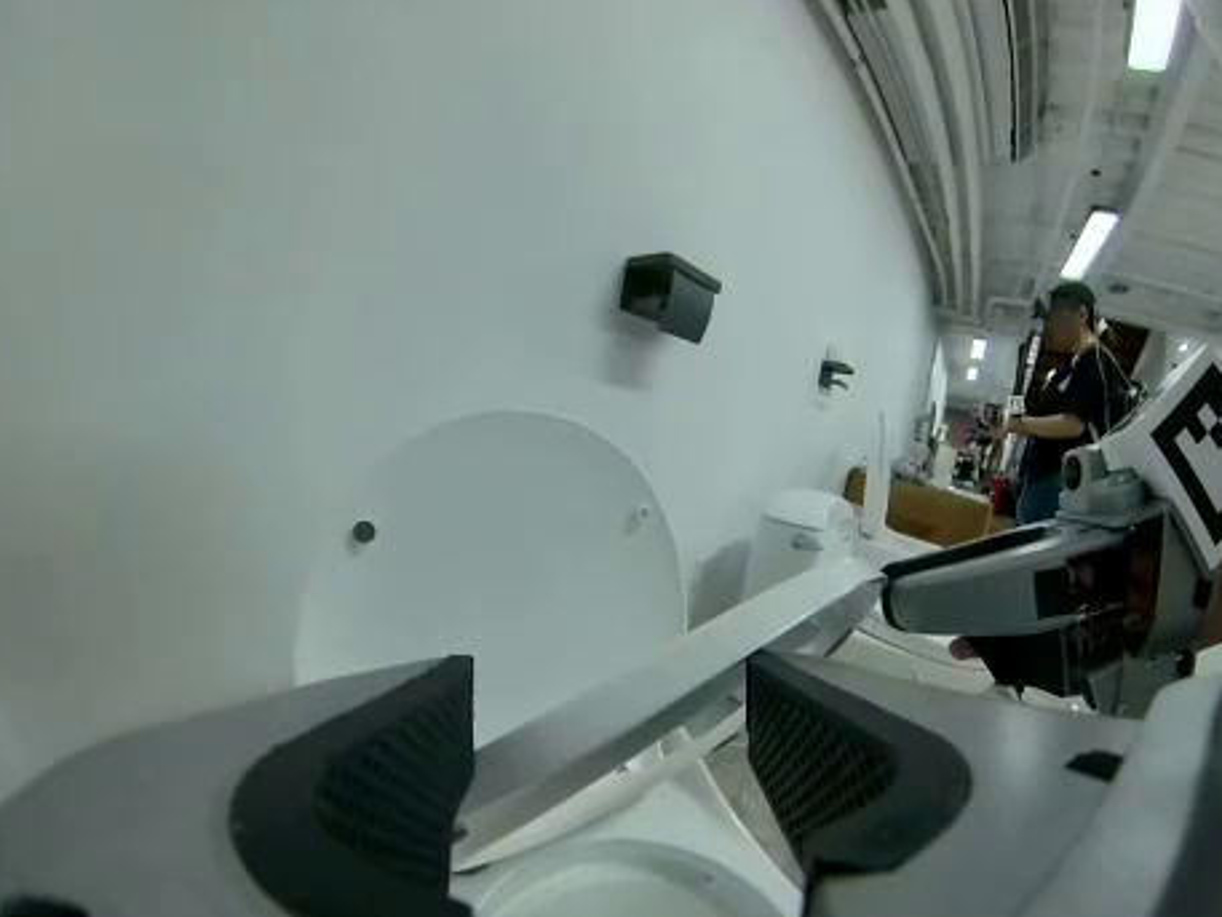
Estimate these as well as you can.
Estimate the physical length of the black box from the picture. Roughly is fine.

About 7 inches, I think.

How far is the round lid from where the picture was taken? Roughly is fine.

I'd say 13 inches.

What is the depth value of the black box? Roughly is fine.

That's 26 inches.

